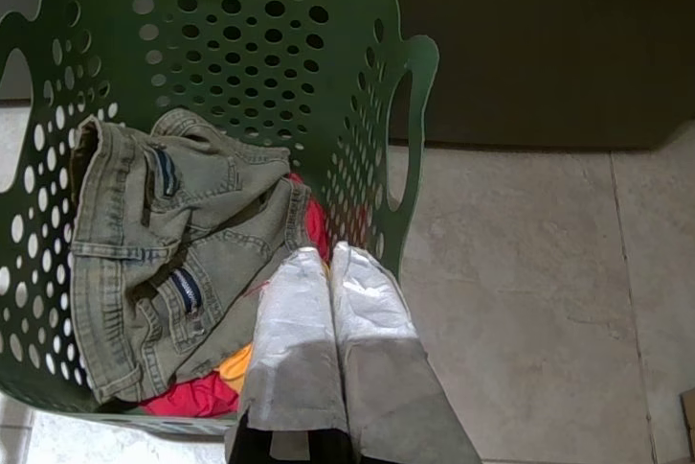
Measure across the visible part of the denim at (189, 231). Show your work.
True span: about 28.4 cm
Edge pixels: (189, 111), (189, 379)
Span in the image = 379 - 111 = 268 px
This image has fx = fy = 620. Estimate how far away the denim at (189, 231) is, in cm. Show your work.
Depth = focal length * true span / span in the image = 620 * 28.4 / 268 = 65.7 cm
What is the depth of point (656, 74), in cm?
64.3
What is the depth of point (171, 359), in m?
0.589
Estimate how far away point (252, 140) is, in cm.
71.5
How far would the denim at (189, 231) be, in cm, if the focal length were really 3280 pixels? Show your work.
Depth = focal length * true span / span in the image = 3280 * 28.4 / 268 = 347.6 cm
